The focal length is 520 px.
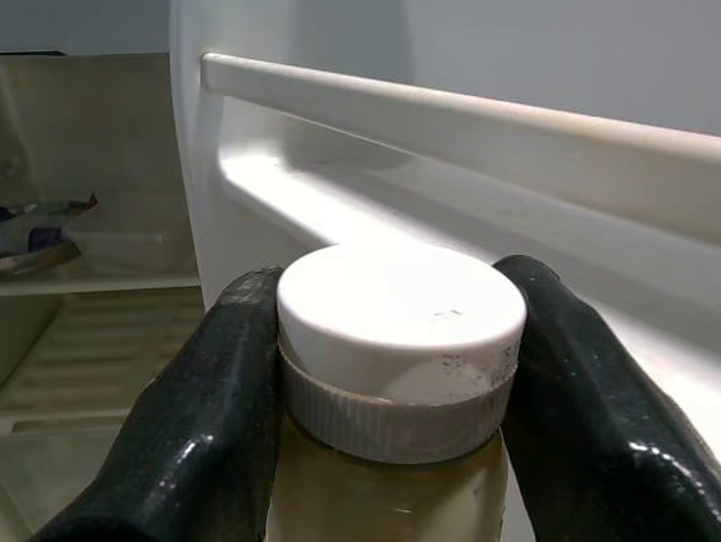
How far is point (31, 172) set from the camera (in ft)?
2.250

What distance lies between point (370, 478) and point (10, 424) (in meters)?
0.642

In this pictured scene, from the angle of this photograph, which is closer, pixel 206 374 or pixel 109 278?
pixel 206 374

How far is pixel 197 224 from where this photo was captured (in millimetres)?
244

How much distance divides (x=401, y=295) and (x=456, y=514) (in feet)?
0.106

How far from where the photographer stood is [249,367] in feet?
0.212

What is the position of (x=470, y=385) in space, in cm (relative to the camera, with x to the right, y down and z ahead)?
(1.4, 1.5, 6.7)

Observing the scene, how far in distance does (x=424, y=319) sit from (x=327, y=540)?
0.037 meters

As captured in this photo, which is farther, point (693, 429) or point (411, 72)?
point (411, 72)

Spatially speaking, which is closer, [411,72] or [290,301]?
[290,301]

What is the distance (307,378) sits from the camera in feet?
0.229

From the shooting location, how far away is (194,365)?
64mm

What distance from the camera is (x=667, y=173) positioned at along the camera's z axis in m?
0.085

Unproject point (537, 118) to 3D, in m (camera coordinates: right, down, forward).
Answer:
(0.034, -0.030, 0.100)

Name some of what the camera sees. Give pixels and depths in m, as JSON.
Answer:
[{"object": "white door rail", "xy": [474, 121], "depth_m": 0.112}]

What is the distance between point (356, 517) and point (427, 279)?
0.119ft

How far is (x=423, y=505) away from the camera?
0.240 feet

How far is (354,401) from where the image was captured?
67 millimetres
